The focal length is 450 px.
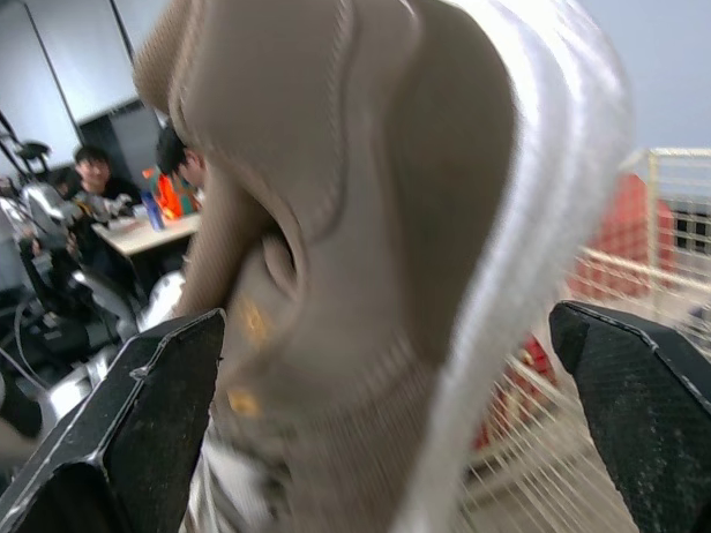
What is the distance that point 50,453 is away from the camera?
58 mm

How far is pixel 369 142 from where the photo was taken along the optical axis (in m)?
0.094

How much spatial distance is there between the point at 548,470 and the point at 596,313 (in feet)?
1.038

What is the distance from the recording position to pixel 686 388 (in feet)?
0.215

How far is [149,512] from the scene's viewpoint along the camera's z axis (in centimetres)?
6.6

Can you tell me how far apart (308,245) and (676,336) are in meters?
0.071

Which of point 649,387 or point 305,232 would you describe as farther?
point 305,232

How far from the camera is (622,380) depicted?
8.0 cm

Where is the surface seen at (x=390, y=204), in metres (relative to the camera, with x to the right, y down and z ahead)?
(0.007, -0.013, 0.095)

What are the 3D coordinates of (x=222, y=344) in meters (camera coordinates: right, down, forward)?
(-0.030, 0.018, 0.101)

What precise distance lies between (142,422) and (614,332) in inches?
3.23

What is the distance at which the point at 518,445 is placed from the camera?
353mm

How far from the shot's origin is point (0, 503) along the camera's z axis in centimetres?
5.4

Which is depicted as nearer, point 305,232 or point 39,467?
point 39,467

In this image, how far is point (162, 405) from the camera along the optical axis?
72mm

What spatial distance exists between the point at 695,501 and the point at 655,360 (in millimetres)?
20

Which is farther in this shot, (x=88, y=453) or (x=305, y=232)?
(x=305, y=232)

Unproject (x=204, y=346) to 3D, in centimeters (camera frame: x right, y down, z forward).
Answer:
(-3.1, 1.7, 9.2)

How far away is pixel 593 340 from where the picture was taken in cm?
8.9

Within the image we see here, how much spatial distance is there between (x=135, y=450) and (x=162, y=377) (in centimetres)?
1.2
